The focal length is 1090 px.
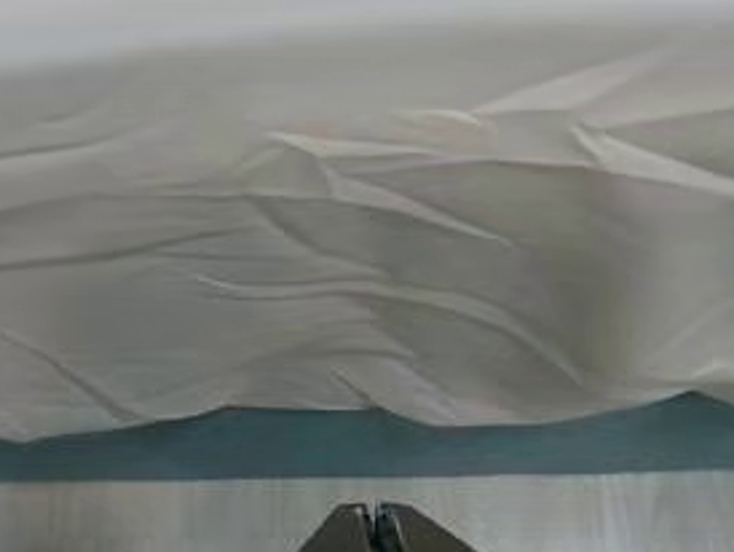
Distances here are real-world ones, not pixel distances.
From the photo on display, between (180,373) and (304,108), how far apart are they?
0.521ft

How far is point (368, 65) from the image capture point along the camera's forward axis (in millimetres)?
286

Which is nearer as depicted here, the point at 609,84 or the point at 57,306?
the point at 609,84

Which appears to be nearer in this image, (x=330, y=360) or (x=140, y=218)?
(x=140, y=218)

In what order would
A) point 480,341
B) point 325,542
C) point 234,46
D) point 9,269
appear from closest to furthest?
point 325,542, point 234,46, point 9,269, point 480,341

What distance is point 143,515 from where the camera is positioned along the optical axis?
0.689 m

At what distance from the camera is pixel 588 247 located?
335mm

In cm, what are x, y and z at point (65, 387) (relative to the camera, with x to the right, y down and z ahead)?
(-11.8, 4.3, 41.8)

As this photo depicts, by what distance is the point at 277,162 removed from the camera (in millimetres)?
300

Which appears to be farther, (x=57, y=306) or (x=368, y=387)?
(x=368, y=387)

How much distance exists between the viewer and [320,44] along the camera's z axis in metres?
0.285

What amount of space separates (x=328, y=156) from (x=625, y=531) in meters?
0.465

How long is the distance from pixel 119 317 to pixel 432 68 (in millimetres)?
150

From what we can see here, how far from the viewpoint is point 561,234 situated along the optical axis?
329mm

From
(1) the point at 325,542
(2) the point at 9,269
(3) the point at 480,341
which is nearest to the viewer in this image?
(1) the point at 325,542

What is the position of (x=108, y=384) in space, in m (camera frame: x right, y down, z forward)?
(-0.101, 0.042, 0.416)

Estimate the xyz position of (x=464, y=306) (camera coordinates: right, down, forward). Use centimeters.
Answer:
(3.3, 1.1, 38.0)

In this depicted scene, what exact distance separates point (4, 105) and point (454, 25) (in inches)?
4.76

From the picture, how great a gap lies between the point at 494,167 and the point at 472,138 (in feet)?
0.039

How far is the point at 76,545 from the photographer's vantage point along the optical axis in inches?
26.92

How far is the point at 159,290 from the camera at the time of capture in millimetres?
361

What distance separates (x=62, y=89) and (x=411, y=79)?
0.302 feet

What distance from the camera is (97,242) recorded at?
333mm
